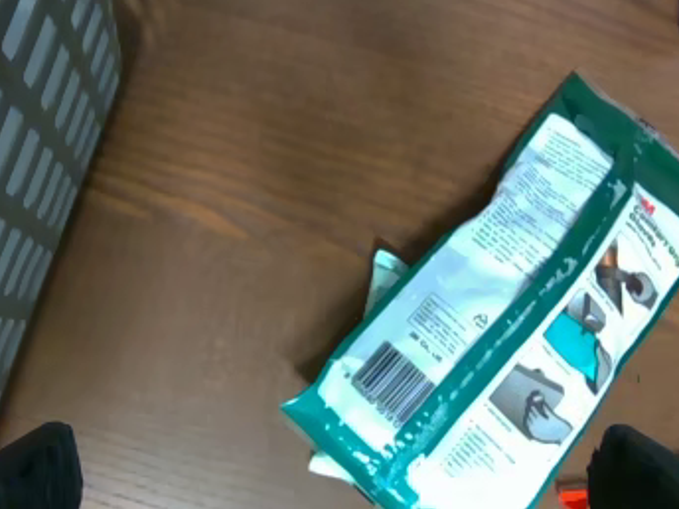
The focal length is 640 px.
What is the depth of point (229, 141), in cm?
40.1
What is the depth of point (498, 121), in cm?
42.5
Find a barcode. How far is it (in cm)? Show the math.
Position in the image: (389, 379)
Edges: (366, 361), (417, 407)
Apparent span = sqrt((417 - 366)^2 + (407 - 361)^2) = 69 px
Actual span ≈ 3.6 cm
Depth = focal length * actual span / apparent span = 640 * 3.6 / 69 = 33.4 cm
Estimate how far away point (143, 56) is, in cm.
40.6
